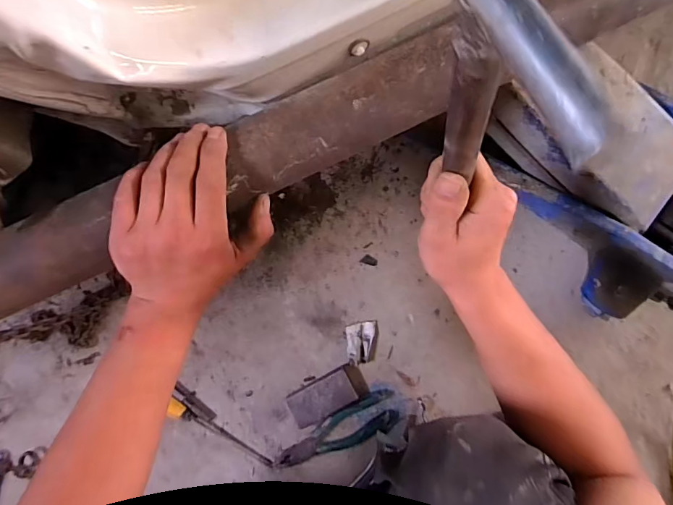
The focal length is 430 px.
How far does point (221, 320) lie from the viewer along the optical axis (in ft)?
2.38

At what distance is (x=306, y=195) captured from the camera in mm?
738

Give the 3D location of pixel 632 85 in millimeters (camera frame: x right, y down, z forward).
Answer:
(353, -199, 514)

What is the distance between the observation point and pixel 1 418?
28.85 inches

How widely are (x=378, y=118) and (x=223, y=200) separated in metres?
0.13

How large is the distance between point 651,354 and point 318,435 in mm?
519

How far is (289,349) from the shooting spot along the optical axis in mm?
706

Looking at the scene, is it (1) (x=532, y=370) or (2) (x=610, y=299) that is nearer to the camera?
(1) (x=532, y=370)

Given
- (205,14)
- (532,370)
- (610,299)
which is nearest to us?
(205,14)

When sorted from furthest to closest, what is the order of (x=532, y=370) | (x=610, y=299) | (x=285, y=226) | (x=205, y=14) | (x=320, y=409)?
(x=285, y=226) > (x=320, y=409) > (x=610, y=299) > (x=532, y=370) > (x=205, y=14)

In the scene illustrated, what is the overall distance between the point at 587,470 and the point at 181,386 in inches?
23.35

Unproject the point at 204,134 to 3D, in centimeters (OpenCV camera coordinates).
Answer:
(-9.8, -8.7, 31.9)

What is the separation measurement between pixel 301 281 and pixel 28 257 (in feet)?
1.45

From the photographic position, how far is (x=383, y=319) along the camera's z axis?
0.70 meters

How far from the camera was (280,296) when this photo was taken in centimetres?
71.8

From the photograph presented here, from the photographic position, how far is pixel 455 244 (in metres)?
0.30

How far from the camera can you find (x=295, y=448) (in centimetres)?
68.8

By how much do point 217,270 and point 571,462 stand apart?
0.32m

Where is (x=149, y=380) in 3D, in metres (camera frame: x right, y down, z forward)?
(-0.144, 0.098, 0.332)

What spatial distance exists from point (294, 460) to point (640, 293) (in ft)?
1.85

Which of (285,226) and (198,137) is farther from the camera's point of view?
(285,226)

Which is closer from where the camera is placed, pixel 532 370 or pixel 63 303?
pixel 532 370

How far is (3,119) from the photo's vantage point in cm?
29.9
